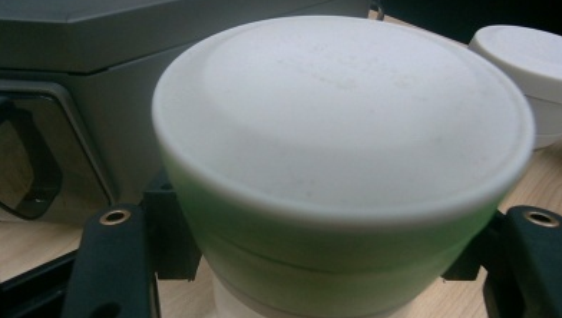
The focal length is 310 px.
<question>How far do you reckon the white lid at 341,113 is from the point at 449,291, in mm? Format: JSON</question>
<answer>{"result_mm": 147}</answer>
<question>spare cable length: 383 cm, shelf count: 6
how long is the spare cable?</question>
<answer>the spare cable is 383 cm long.</answer>
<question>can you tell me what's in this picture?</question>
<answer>a round container-like object with a white top and greenish sides is between two black gripper fingers, with a dark grey case and another white round object behind it on a wood-look surface.</answer>
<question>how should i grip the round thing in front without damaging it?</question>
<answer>hold it evenly by its sides with a gentle squeeze, and keep it steady as you lift.</answer>
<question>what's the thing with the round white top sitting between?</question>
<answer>it's between the two black gripper fingers.</answer>
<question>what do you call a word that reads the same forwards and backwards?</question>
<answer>a palindrome</answer>
